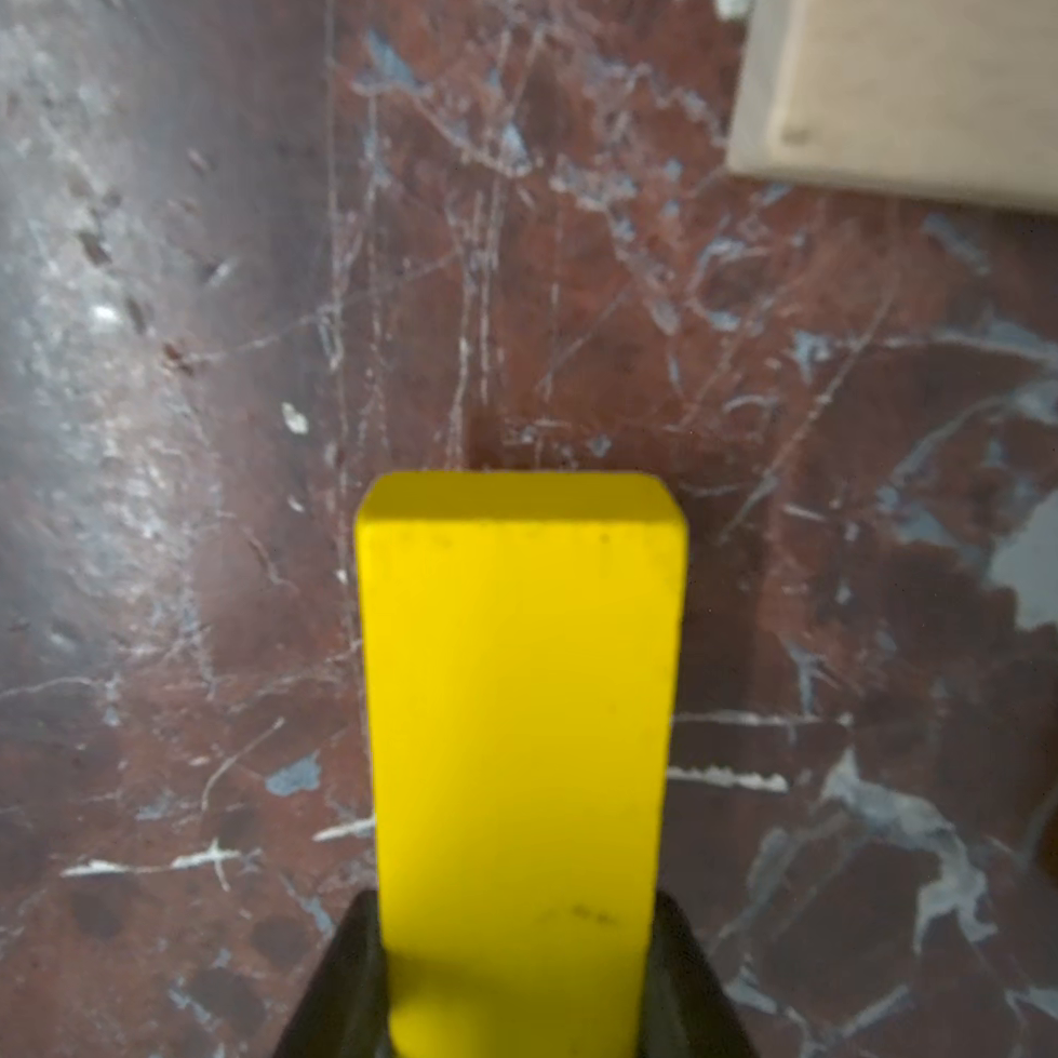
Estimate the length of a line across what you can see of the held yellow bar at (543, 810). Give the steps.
Real size ≈ 2.8 cm
Endpoints: (374, 810), (661, 810)
Size in the image = 661 − 374 = 287 px
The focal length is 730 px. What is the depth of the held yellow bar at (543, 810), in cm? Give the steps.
Distance = focal length × real size / size in the image = 730 × 2.8 / 287 = 7.1 cm
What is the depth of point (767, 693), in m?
0.102
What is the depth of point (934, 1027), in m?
0.123
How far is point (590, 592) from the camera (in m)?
0.064
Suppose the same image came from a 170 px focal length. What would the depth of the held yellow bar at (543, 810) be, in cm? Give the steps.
Distance = focal length × real size / size in the image = 170 × 2.8 / 287 = 1.7 cm
